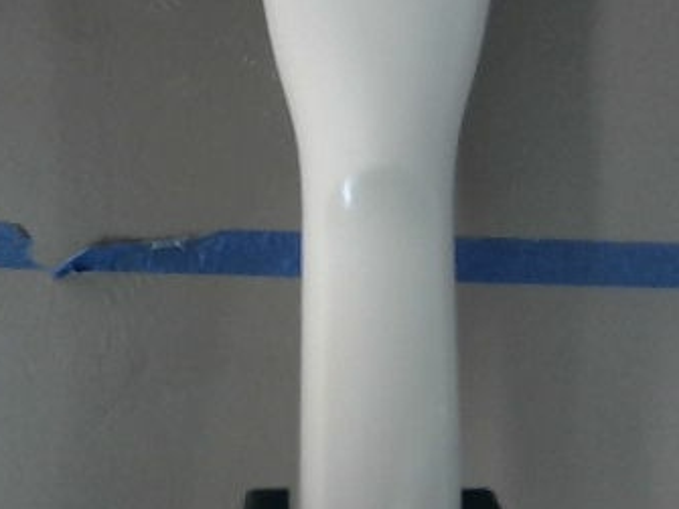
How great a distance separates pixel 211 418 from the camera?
206mm

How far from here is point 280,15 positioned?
0.473 ft

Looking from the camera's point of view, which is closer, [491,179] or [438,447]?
[438,447]

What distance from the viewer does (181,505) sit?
0.687ft

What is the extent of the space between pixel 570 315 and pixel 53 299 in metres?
0.111

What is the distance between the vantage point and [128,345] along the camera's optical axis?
0.202 metres

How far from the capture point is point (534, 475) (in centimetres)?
21.3

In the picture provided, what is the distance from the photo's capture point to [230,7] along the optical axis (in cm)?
18.9

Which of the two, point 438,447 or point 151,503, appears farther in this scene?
point 151,503

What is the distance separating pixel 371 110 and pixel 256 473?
0.332ft

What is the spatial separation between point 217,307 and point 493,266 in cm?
5.9

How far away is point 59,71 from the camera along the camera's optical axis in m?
0.190

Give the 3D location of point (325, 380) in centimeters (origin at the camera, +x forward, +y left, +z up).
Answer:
(13.8, 0.2, -1.8)

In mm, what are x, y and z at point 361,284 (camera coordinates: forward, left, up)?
(138, -3, -4)

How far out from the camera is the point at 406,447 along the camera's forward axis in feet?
0.448

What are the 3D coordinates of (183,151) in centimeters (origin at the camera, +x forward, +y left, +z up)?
(19.4, 3.3, 2.2)

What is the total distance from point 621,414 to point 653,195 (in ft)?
0.160

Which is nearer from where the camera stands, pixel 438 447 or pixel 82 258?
pixel 438 447

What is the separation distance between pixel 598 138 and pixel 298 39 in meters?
0.083

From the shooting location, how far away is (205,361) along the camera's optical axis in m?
0.203

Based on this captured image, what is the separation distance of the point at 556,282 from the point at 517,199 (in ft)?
0.066
